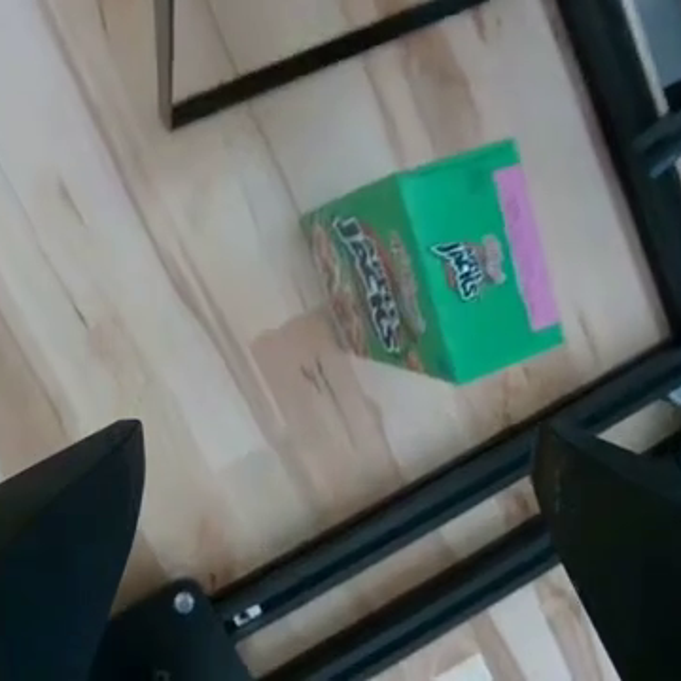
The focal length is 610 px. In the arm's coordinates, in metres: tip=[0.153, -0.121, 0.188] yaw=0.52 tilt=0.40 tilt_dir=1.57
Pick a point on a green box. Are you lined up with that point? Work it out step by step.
Green box: at (441, 265)
Where the gripper would land: (220, 377)
Offset right in the picture ≈ 0.057 m
Offset up in the picture ≈ 0.042 m
Picture right, in the arm's axes = (cos(yaw), sin(yaw)) = (cos(0.52), sin(0.52)) = (0.868, 0.497)
Picture up, in the arm's axes = (-sin(yaw), cos(yaw)) = (-0.497, 0.868)
Move = offset right · picture right + offset up · picture up = 0.057 · (0.868, 0.497) + 0.042 · (-0.497, 0.868) = (0.029, 0.065) m
New position = tip + move = (0.153, -0.121) + (0.029, 0.065) = (0.182, -0.056) m
Distance to move = √(0.029² + 0.065²) = 0.071 m
Lined up (within 0.02 m)? 0.071 ≥ 0.02, so no
